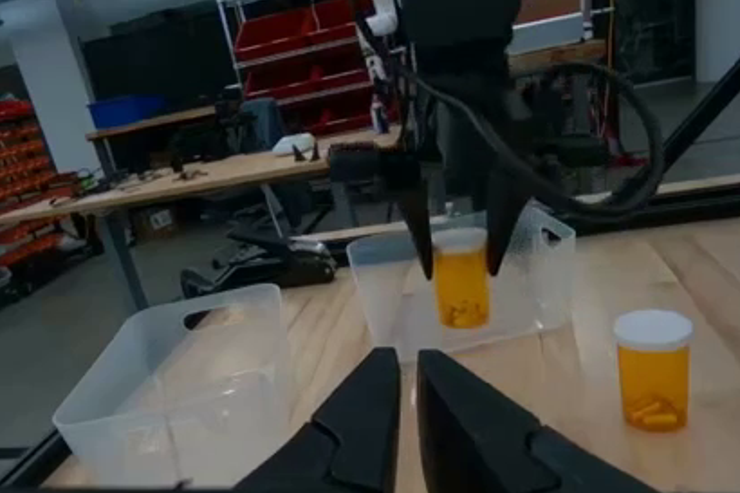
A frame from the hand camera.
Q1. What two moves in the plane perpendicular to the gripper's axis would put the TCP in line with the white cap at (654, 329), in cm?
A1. right 17.0cm and down 9.8cm

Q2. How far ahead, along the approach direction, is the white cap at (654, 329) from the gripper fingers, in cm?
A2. 23.4cm

